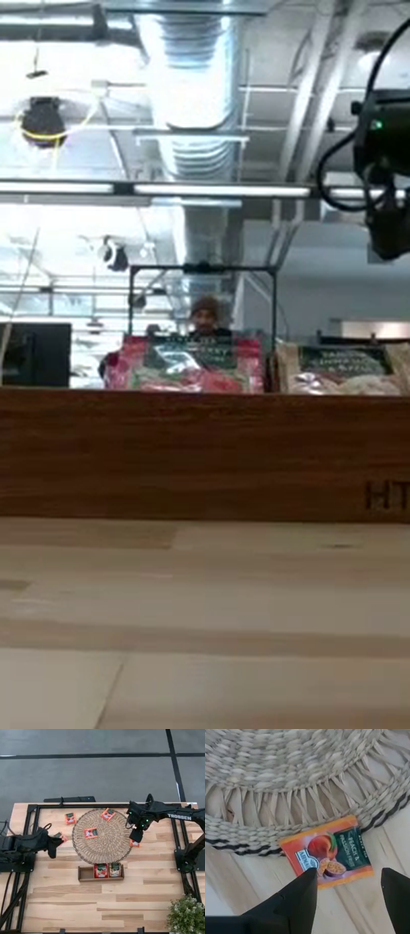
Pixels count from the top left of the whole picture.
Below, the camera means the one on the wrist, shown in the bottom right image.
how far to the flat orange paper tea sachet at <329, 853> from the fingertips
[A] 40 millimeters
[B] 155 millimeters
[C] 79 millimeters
C
